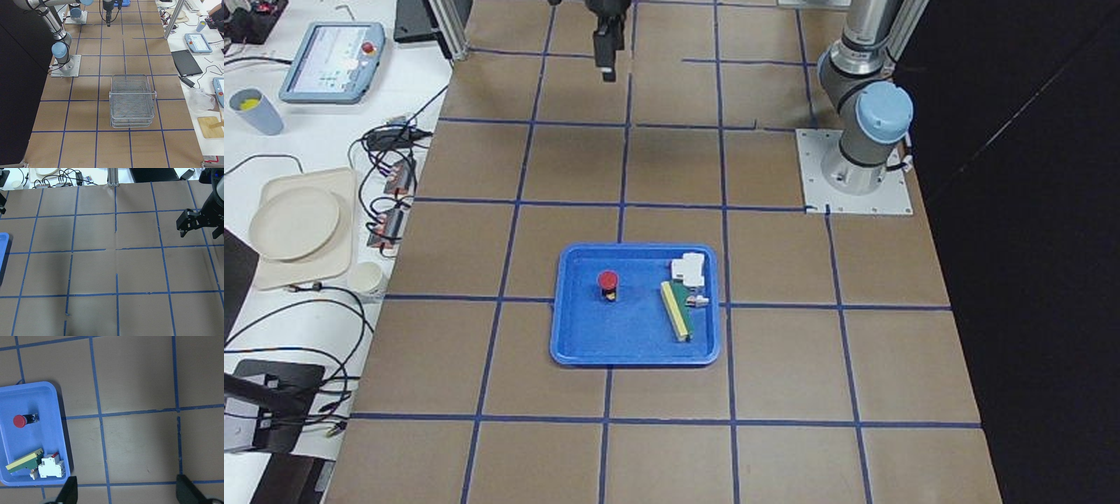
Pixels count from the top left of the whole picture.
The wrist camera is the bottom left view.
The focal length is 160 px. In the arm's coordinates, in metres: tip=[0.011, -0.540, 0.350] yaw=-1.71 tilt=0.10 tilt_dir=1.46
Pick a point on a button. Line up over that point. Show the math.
Button: at (24, 420)
Where the gripper would land: (129, 425)
Offset right in the picture: about -0.299 m
Offset up in the picture: about 0.029 m
Picture right, in the arm's axes = (cos(yaw), sin(yaw)) = (cos(-1.71), sin(-1.71)) = (-0.139, -0.990)
Picture up, in the arm's axes = (-sin(yaw), cos(yaw)) = (0.990, -0.139)
Move = offset right * picture right + offset up * picture up = -0.299 * (-0.139, -0.990) + 0.029 * (0.990, -0.139) = (0.070, 0.292) m
Target = tip + move = (0.011, -0.540) + (0.070, 0.292) = (0.081, -0.248) m
Length of the move = sqrt(0.070^2 + 0.292^2) = 0.300 m
Lined up to begin with (within 0.02 m)? 0.300 >= 0.02, so no
